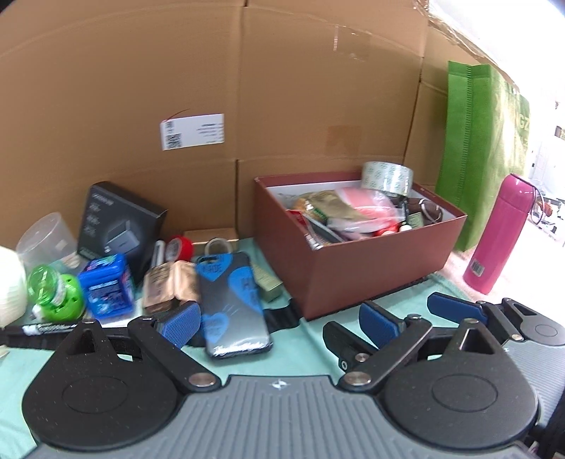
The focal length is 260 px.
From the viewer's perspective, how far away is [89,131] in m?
0.241

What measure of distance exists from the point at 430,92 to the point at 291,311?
47.2 centimetres

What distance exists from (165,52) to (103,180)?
0.592 ft

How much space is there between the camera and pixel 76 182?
0.868ft

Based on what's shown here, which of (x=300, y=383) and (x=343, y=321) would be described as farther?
(x=343, y=321)

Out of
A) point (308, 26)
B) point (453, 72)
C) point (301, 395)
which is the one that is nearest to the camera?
point (301, 395)

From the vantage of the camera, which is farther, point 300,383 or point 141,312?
point 141,312

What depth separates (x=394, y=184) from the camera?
36.5 cm

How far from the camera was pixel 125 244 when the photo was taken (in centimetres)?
27.2

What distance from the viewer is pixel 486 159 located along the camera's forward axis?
329 mm

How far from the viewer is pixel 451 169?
40.9cm

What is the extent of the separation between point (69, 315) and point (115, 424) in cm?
27.3

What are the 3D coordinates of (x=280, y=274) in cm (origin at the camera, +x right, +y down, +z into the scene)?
(0.3, 4.4, 33.0)

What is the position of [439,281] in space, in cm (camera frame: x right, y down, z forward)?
(25.3, 6.6, 35.1)

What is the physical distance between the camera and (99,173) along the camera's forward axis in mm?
274

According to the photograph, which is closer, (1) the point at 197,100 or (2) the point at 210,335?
(2) the point at 210,335

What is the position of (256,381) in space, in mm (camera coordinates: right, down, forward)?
(-5, 36, 60)

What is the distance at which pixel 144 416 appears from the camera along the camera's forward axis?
4.3 centimetres

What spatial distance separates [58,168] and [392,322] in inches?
15.34

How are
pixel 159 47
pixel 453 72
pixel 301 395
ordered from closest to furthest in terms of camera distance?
pixel 301 395, pixel 159 47, pixel 453 72

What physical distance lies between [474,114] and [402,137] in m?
0.155

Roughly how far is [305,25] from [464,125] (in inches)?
12.94

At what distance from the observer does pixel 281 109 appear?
323mm
